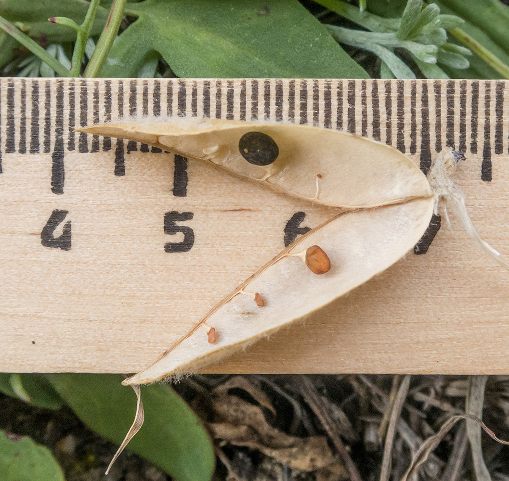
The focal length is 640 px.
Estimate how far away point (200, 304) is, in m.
0.054
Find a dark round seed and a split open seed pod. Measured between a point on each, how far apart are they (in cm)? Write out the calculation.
Dark round seed: at (258, 148), depth ≈ 5.2 cm
Split open seed pod: at (327, 247), depth ≈ 5.3 cm
Difference in the image plane ≈ 1.0 cm
Depth difference = 5.3 - 5.2 = 0.1 cm
Total distance = √(difference in the image plane² + depth difference²) = √(1.0² + 0.1²) = 1.0 cm
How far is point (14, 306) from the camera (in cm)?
5.4
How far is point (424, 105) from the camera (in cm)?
5.4
